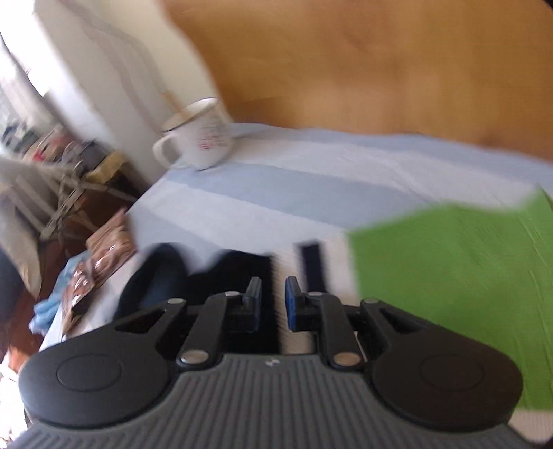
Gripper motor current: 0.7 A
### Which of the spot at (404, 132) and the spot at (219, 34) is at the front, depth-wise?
The spot at (404, 132)

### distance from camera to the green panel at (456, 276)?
15.1 centimeters

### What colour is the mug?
The mug is white.

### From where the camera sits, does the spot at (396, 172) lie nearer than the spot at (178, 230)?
Yes

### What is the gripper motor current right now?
0.7 A

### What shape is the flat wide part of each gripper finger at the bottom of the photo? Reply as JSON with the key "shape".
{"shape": "rounded"}

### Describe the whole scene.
A dark gripper reaches in from the bottom of the view over a pale surface with fabric-like items, including a bright green one and some black and white ones. A mug stands near a brown wood-like surface at the back. On the left there is a blurry jumble of cables and other small items.

